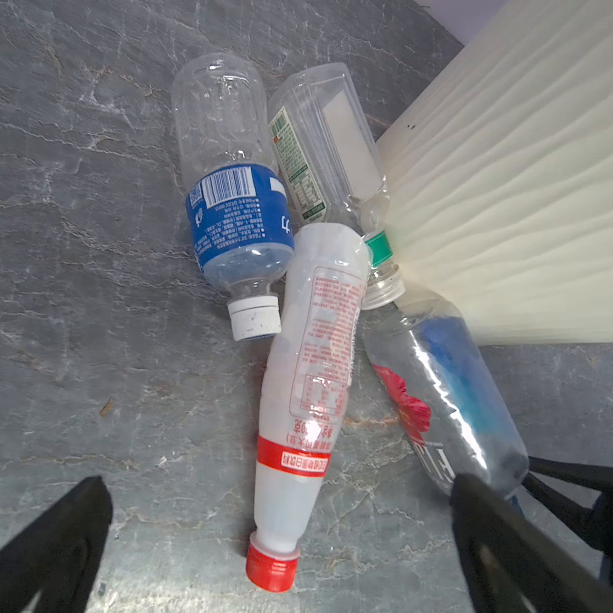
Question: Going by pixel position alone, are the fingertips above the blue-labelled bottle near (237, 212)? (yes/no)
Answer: No.

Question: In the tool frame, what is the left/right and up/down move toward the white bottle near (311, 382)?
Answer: Right by 2.4 centimetres, down by 4.2 centimetres.

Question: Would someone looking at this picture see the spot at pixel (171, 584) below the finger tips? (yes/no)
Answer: Yes.

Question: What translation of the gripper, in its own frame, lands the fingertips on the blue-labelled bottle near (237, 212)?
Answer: Left by 1.7 centimetres, up by 4.3 centimetres, forward by 13.1 centimetres.

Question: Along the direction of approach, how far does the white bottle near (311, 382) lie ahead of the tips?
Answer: 9.8 centimetres.

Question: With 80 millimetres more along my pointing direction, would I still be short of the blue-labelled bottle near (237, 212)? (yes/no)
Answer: Yes.

